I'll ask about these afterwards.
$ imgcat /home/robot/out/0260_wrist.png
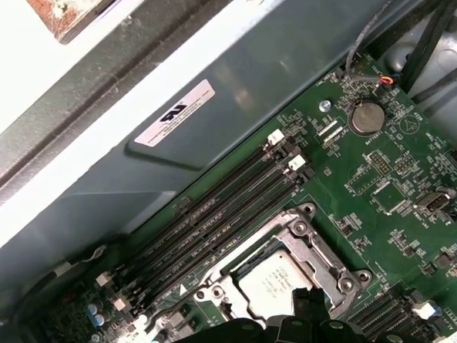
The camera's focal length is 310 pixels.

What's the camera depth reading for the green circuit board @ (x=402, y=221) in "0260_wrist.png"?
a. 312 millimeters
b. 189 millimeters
b
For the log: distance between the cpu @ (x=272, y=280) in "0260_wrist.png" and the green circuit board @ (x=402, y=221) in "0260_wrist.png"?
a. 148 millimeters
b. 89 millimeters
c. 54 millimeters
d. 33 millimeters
b
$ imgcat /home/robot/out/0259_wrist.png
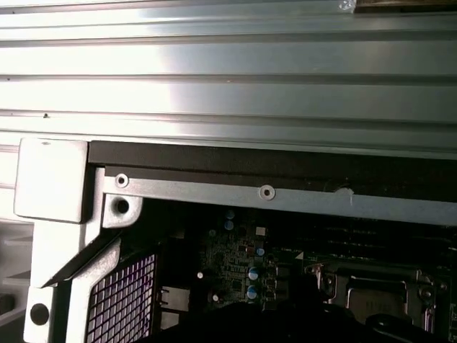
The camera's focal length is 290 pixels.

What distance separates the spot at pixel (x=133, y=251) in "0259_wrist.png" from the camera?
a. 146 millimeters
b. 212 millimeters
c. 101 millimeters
a
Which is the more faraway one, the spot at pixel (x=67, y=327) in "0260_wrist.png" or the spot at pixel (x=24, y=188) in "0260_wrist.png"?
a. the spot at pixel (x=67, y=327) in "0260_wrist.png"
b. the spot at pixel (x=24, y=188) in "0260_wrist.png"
a
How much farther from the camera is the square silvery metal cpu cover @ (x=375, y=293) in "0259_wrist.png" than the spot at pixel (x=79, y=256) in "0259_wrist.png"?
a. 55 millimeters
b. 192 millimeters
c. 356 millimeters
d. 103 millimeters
d
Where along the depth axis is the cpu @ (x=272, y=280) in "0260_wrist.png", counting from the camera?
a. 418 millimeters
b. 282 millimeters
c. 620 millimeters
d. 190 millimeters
d
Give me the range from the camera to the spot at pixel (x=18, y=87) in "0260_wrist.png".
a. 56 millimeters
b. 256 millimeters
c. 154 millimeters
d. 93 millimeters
b
